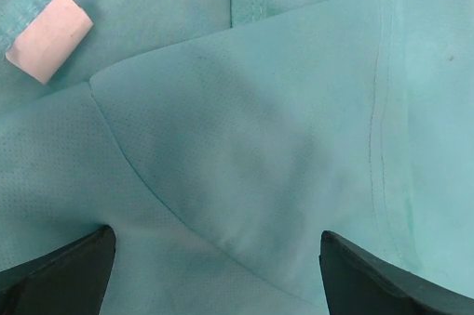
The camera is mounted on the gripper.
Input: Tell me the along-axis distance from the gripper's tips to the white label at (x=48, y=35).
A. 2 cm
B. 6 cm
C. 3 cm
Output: C. 3 cm
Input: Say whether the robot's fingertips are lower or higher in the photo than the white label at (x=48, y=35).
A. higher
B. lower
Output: B. lower
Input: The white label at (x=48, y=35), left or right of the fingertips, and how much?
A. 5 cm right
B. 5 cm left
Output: B. 5 cm left
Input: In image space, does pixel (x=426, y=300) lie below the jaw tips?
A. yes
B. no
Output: A. yes
